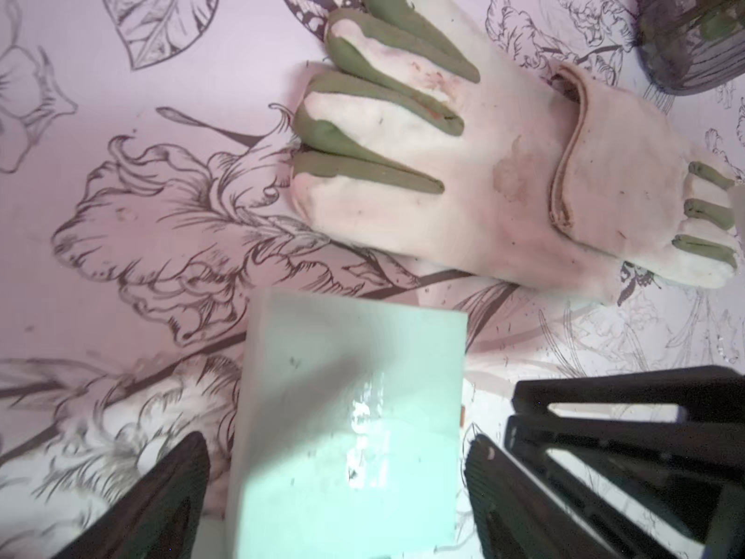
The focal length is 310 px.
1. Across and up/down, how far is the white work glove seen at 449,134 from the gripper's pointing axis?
Right 6.0 centimetres, up 7.5 centimetres.
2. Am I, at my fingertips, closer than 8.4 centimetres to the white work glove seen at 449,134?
No.
